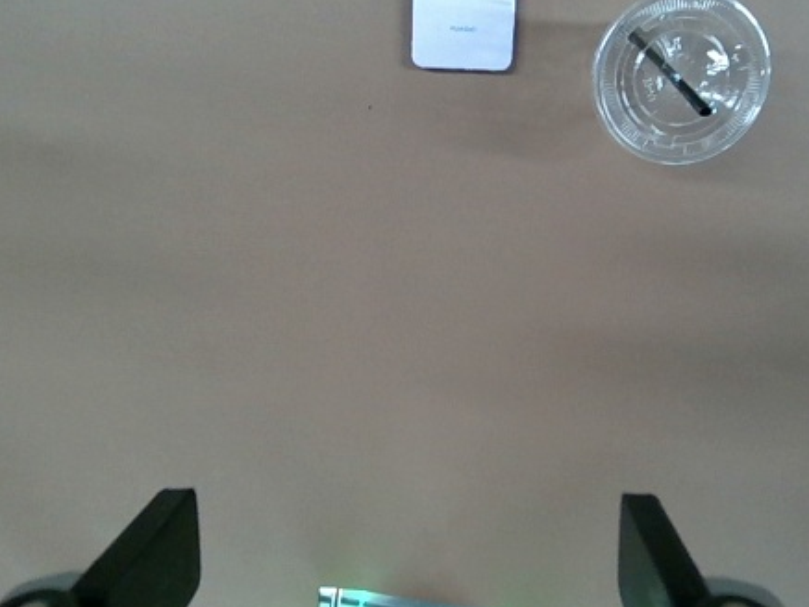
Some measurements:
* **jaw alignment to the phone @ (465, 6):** right by 2 cm, up by 19 cm
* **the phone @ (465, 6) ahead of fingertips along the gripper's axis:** 38 cm
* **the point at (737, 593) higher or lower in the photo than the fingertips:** lower
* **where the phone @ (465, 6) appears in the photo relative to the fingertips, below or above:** above
